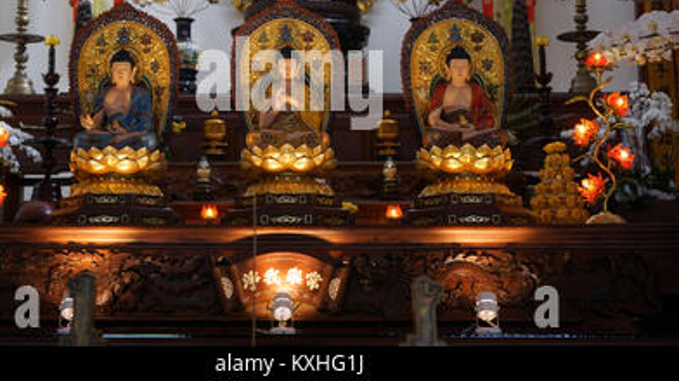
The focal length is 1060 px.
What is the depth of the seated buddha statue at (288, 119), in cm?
422.3
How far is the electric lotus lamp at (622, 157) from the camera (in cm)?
407.0
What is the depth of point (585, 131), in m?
4.137
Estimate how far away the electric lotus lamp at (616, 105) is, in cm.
415.2
